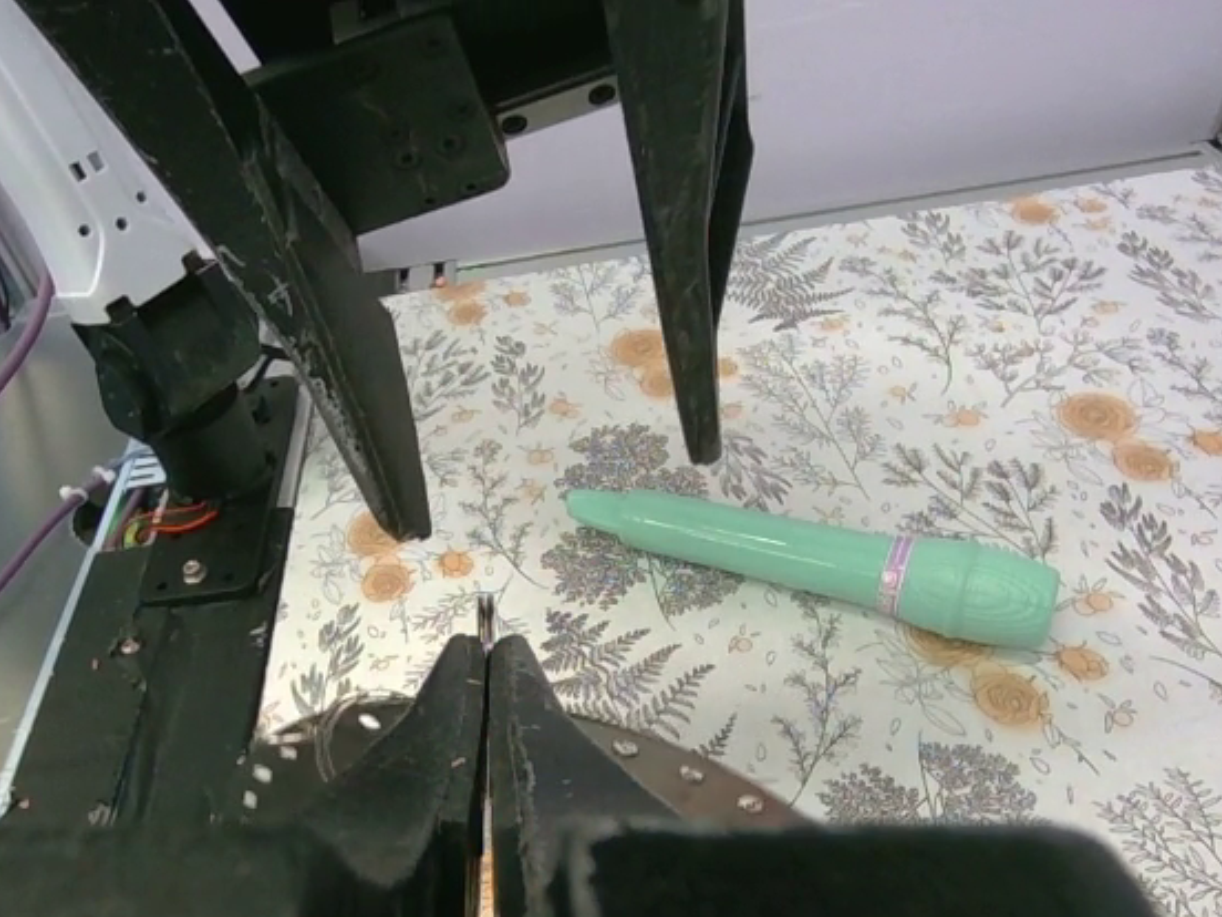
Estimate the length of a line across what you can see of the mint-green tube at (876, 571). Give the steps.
Physical size: about 23.1 cm
Opposite edges: (569, 510), (1053, 607)
Apparent size = sqrt((1053 - 569)^2 + (607 - 510)^2) = 494 px
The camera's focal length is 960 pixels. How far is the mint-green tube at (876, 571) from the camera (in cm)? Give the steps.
Distance from the camera = focal length * physical size / apparent size = 960 * 23.1 / 494 = 44.9 cm
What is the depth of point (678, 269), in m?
0.162
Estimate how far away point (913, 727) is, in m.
0.416
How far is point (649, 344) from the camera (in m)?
0.640
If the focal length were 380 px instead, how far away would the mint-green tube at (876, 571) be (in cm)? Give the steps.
Distance from the camera = focal length * physical size / apparent size = 380 * 23.1 / 494 = 17.8 cm
